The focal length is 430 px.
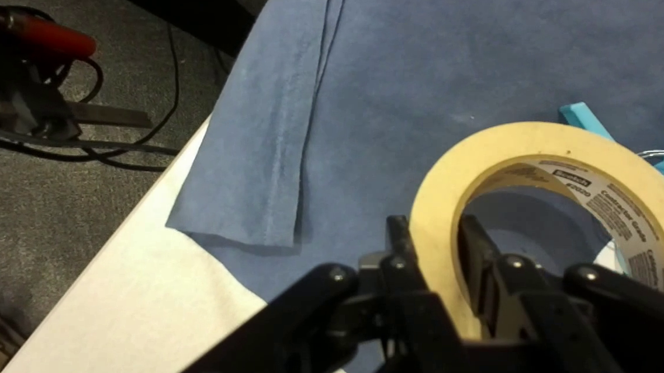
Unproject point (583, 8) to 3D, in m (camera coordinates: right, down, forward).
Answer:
(0.143, -0.102, 0.240)

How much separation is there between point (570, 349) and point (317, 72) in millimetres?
206

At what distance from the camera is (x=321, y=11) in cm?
24.8

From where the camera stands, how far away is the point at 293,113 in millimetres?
255

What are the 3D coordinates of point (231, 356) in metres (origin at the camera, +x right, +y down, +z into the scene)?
(-0.021, 0.036, 0.090)

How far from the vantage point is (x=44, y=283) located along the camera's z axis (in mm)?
1130

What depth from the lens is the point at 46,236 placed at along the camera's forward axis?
111.0 cm

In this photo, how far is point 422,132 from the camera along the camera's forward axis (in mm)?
258

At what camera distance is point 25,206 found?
1.10m

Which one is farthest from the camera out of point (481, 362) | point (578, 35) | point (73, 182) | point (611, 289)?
point (73, 182)

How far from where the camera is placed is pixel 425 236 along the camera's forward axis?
15.6cm

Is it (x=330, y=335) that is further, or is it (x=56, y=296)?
(x=56, y=296)

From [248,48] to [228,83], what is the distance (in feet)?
0.08

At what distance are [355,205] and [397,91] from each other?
0.07 metres

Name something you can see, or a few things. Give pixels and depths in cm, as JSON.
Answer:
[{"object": "tape", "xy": [524, 138], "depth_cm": 16.9}]

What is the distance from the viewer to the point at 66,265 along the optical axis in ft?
3.66

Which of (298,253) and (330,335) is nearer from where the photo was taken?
(330,335)

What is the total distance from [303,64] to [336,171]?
67 millimetres
